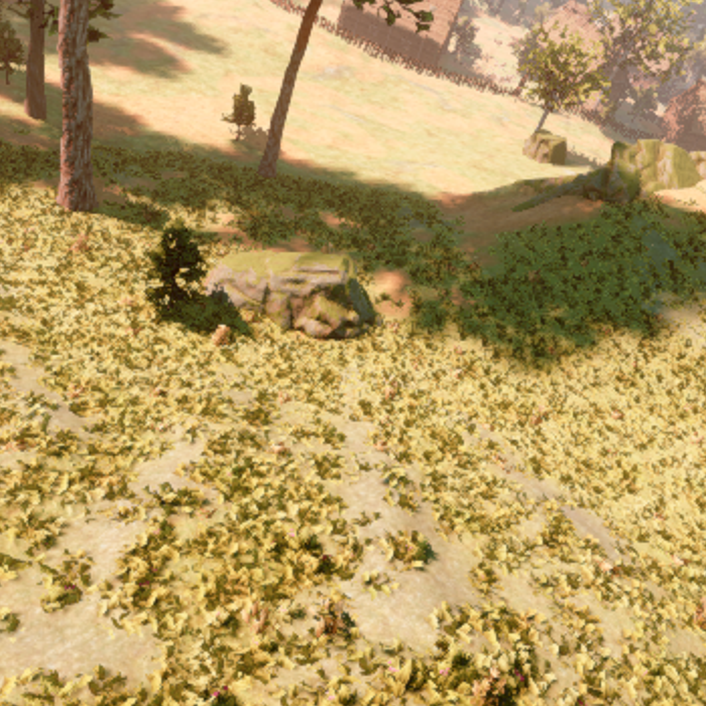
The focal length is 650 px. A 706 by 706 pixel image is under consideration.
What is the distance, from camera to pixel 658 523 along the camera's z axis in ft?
59.0

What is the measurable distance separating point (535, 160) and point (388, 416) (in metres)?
40.5

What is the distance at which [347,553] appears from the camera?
13325 mm

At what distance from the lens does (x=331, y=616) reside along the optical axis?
38.6 feet

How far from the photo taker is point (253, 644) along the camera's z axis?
10795mm

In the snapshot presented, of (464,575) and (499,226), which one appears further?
(499,226)

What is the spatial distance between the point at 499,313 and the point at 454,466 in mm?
10592

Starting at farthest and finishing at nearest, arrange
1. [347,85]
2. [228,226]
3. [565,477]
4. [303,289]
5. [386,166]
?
[347,85], [386,166], [228,226], [303,289], [565,477]

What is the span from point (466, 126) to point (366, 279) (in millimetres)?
36460

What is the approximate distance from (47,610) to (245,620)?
304cm

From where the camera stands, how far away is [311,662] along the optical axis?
10766mm

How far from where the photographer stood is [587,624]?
12962 mm

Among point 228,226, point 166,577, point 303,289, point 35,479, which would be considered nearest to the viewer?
point 166,577

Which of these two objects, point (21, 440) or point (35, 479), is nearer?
point (35, 479)

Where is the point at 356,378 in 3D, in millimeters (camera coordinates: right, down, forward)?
(197, 799, 21988)

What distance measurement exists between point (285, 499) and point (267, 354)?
8145 millimetres

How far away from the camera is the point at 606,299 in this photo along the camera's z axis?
27.2m

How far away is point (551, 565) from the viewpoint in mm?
14748

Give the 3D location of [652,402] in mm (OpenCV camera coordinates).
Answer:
(11113, 1785, 23028)

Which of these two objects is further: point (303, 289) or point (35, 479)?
point (303, 289)

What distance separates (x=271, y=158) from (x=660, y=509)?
90.9 feet

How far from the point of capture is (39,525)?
12.5 metres

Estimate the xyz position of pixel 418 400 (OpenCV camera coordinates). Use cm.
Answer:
(222, 149, 2096)
